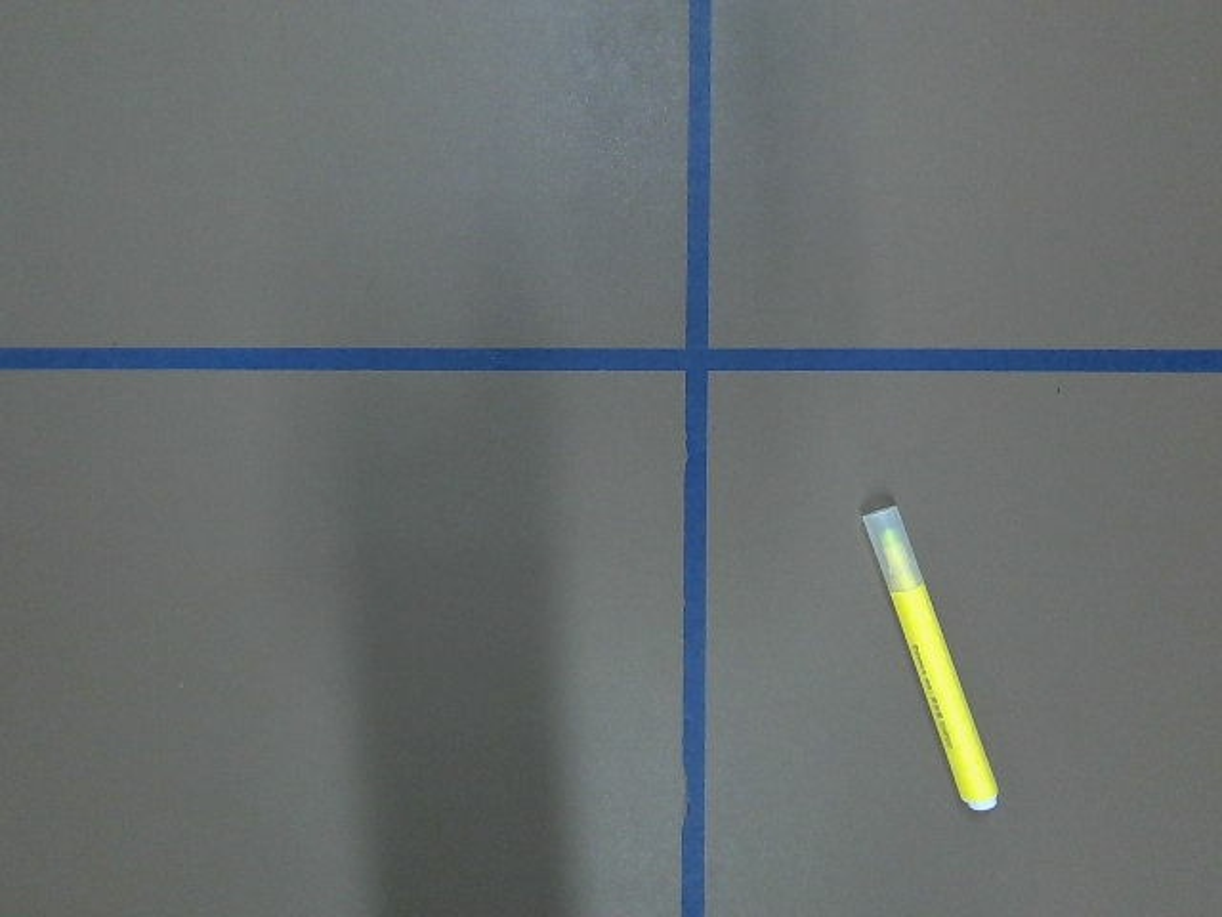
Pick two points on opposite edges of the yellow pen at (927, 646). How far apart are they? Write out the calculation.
Actual span ≈ 13.4 cm
Opposite edges: (878, 510), (985, 808)
Span in the image = √((985 - 878)² + (808 - 510)²) = 317 px
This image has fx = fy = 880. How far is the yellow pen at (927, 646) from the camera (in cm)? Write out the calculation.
Depth = focal length · actual span / span in the image = 880 · 13.4 / 317 = 37.2 cm
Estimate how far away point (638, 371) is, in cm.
39.7
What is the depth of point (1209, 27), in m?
0.392
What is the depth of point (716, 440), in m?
0.395
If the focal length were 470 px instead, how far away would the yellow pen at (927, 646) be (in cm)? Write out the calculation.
Depth = focal length · actual span / span in the image = 470 · 13.4 / 317 = 19.9 cm
